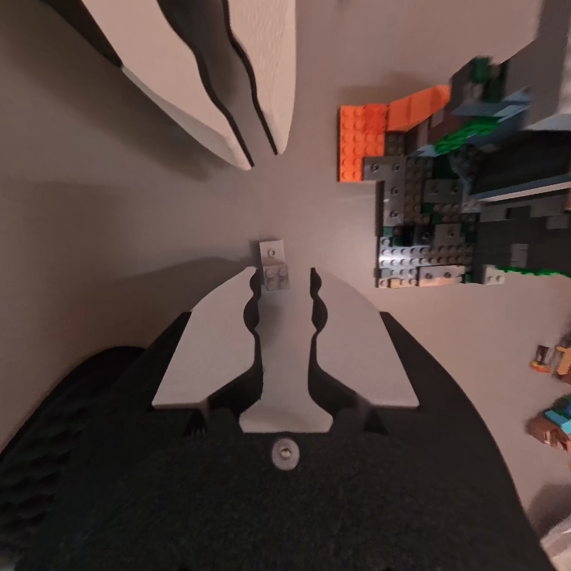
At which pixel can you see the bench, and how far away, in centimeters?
(123, 216), 16.2 centimeters

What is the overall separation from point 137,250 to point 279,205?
0.344ft

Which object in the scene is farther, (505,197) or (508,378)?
(508,378)

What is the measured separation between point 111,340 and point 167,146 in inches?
5.59

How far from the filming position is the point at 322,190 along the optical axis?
0.575 feet

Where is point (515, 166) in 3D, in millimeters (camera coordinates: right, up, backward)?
(145, 74, -150)

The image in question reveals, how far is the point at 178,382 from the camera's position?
0.068 metres

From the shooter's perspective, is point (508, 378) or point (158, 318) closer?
point (158, 318)

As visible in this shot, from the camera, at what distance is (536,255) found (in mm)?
151

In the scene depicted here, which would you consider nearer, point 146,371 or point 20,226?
point 146,371

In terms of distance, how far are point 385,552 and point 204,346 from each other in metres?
0.063

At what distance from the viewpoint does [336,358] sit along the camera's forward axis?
0.246ft

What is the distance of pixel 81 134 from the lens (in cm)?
15.1

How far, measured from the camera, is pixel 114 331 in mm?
174

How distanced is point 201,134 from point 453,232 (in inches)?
7.36

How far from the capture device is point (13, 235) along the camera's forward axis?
156 millimetres

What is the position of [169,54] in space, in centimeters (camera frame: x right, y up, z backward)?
(-4.1, 8.1, -8.4)

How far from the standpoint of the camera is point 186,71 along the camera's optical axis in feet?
0.286
